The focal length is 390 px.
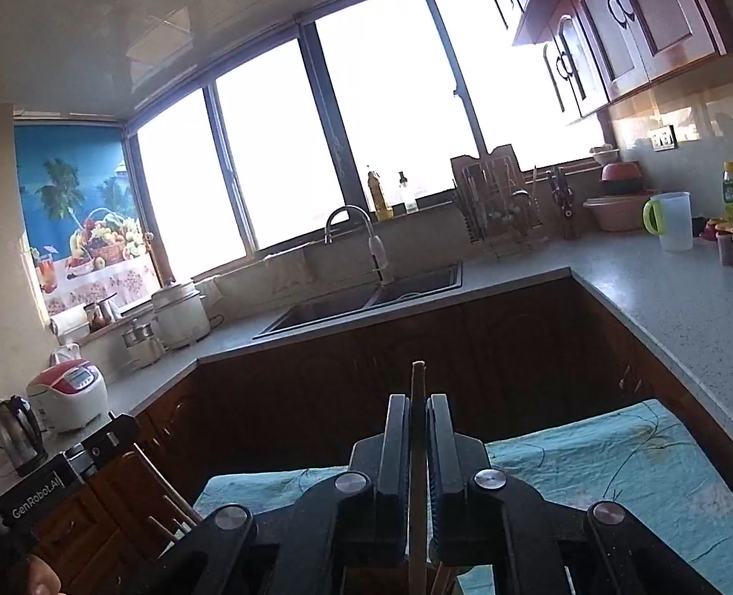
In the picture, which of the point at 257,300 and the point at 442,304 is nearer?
the point at 442,304

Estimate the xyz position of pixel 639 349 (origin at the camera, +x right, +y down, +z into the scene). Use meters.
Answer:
(0.516, 0.099, 0.603)

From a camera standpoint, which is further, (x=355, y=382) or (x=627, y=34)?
(x=355, y=382)

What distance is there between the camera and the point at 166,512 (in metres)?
1.073

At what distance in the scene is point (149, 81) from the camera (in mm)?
1782

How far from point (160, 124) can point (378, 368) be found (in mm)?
2075

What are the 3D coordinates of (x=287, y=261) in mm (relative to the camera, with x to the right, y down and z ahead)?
(-386, -174, 1869)

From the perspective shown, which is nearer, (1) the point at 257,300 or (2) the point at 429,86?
(2) the point at 429,86

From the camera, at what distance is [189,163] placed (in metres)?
2.083

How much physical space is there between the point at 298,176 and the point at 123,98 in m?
1.318

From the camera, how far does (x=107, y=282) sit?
1.819 meters

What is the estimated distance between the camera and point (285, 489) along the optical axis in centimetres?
57.2

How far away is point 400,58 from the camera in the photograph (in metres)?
1.679

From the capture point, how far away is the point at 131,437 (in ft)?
0.644

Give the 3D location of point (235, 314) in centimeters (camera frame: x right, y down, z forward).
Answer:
(-70.9, 8.9, 202.4)

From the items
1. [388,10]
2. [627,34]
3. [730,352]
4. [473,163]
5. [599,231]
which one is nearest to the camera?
[730,352]

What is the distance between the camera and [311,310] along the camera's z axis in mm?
1693

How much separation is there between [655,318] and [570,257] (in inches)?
23.70

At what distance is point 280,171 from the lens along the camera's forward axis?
1.984 m

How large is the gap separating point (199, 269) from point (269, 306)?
644 millimetres

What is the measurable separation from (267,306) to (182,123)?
1.278m

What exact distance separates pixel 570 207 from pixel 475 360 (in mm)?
718

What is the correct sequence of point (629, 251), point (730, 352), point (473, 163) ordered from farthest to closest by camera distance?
point (473, 163) > point (629, 251) > point (730, 352)
